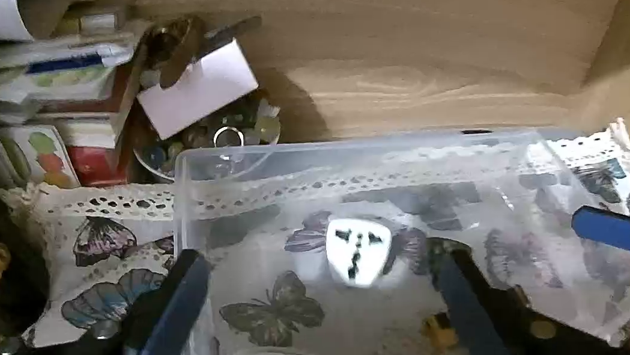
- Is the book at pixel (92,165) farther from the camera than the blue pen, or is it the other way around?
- the book
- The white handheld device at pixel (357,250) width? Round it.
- 4 cm
